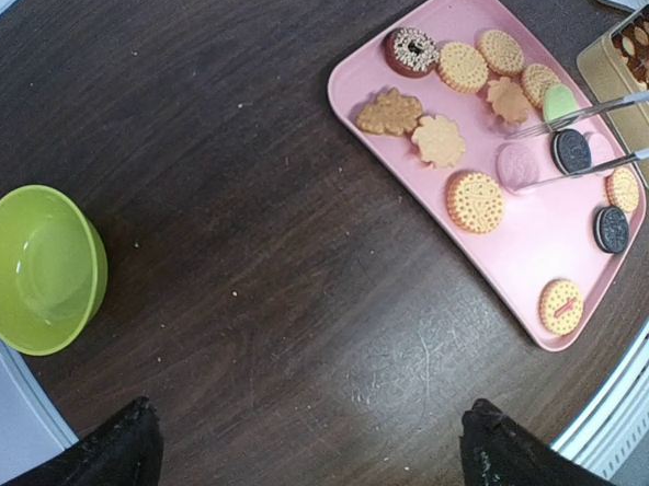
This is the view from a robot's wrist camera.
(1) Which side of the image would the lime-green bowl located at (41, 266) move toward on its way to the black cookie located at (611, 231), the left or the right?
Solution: right
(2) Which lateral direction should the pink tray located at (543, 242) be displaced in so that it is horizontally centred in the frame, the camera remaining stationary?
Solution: left
